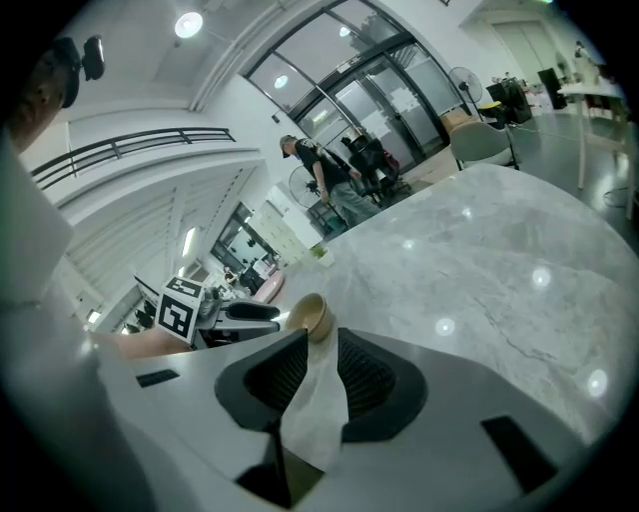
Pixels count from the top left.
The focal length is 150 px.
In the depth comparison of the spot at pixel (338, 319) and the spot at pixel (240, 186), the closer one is the spot at pixel (338, 319).
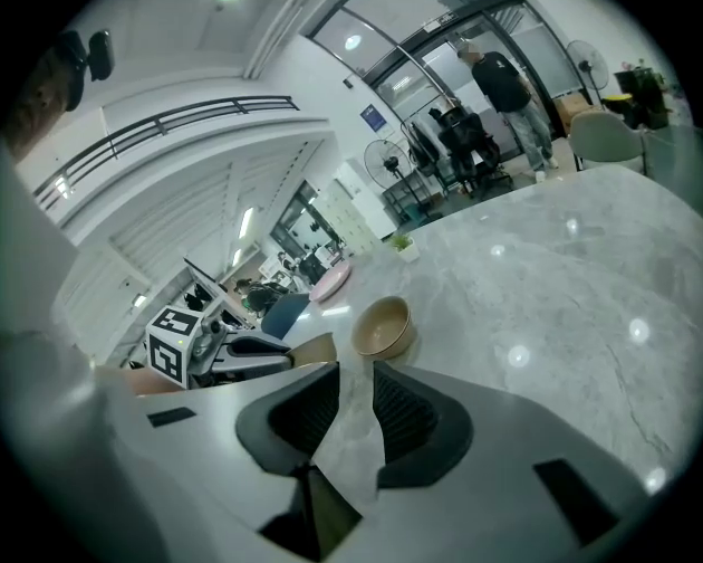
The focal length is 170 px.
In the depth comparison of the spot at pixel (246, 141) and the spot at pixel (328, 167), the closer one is the spot at pixel (246, 141).
